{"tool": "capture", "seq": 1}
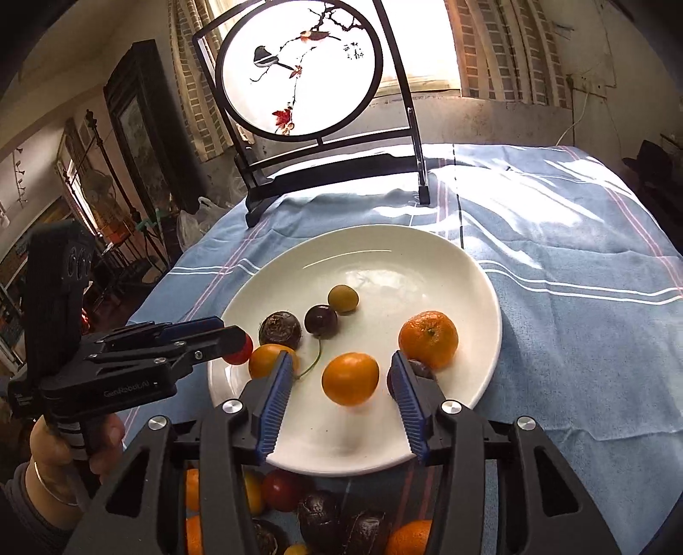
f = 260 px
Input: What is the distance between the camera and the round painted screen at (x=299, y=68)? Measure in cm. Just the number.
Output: 32.6
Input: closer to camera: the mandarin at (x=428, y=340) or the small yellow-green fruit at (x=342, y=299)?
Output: mandarin
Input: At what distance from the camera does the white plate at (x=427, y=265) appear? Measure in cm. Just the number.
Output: 25.0
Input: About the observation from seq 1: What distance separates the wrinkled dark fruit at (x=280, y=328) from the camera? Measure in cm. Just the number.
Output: 23.2
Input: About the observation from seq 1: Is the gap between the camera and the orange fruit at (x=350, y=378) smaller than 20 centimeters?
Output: Yes.
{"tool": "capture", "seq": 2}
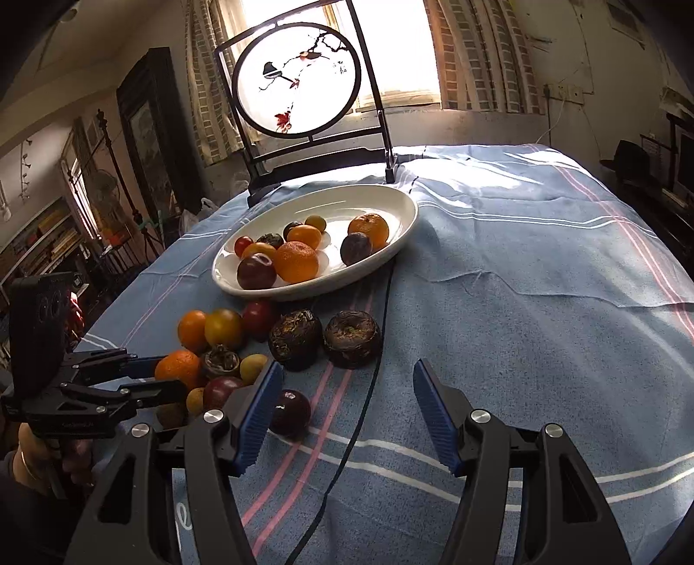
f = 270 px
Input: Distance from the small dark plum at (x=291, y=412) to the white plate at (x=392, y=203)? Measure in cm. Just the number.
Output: 28.3
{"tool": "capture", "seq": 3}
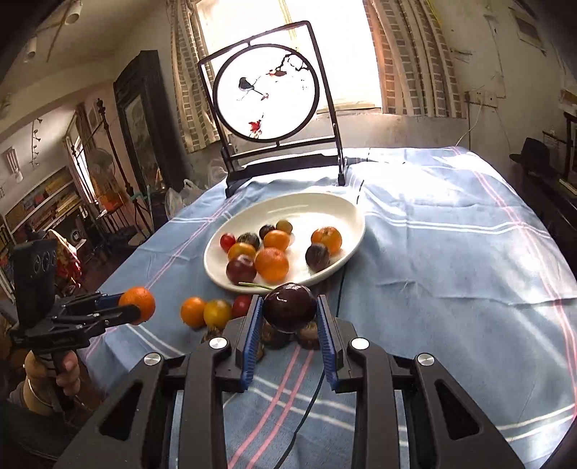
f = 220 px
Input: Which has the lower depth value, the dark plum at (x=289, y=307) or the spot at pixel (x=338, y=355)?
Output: spot at pixel (x=338, y=355)
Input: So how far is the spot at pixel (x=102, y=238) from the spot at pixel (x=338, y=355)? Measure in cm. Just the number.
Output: 405.1
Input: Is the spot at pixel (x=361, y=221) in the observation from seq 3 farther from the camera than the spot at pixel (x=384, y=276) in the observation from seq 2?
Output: Yes.
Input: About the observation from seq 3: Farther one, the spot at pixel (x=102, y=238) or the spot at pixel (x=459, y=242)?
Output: spot at pixel (x=102, y=238)
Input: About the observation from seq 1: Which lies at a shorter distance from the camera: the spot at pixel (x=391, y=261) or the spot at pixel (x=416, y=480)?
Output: spot at pixel (x=416, y=480)
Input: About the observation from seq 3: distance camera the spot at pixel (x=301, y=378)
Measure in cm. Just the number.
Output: 18.1
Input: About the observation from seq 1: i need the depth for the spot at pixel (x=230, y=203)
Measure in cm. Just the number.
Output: 113.9
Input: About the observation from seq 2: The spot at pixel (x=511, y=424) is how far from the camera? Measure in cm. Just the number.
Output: 11.4
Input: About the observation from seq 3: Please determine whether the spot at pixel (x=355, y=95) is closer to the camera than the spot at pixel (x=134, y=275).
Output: No.
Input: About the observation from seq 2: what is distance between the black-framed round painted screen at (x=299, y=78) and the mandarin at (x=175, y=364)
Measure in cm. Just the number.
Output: 59.9
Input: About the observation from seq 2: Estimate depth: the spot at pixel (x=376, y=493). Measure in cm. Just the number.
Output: 9.5
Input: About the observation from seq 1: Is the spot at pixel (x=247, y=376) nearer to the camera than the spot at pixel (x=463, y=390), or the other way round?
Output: spot at pixel (x=463, y=390)
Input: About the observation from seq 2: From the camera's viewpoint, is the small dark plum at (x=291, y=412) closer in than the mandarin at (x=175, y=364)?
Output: Yes.
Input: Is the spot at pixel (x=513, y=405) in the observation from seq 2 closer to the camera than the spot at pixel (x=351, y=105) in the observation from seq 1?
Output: Yes.
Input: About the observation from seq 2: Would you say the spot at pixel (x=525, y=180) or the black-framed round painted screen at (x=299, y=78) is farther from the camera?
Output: black-framed round painted screen at (x=299, y=78)
